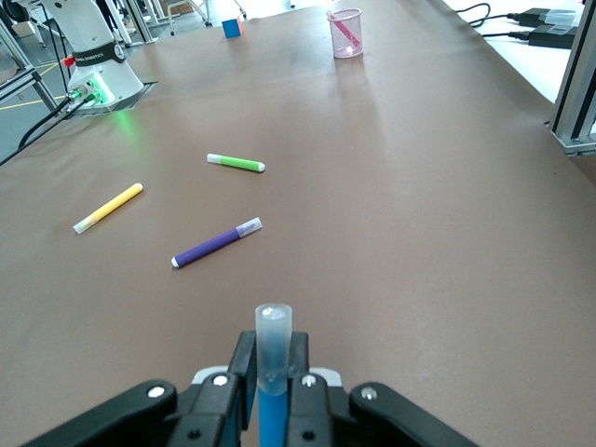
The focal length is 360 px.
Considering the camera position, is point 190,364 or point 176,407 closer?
point 176,407

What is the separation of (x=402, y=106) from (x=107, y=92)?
0.811 meters

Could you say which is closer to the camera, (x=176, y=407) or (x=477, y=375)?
(x=176, y=407)

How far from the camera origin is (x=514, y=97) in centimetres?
64.3

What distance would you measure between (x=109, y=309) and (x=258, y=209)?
239 millimetres

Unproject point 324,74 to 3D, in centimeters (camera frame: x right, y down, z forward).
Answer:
(6.1, -37.4, 89.6)

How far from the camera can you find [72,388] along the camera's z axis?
0.379 meters

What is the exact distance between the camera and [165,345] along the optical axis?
1.304 ft

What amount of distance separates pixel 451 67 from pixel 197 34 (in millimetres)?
1152

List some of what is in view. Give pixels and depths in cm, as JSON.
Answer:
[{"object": "sky-blue marker", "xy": [273, 372], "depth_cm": 14.6}]

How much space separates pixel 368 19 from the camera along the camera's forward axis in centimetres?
118.3

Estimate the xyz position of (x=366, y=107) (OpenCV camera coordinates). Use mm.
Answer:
(133, -235, 720)

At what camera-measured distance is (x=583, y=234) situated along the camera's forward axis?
1.306 ft

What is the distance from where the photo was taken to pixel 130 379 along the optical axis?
1.225 feet

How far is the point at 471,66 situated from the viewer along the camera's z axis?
0.768 m

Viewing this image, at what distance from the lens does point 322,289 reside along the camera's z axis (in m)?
0.412

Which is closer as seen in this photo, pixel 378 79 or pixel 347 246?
pixel 347 246

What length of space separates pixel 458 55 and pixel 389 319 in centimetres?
72.6
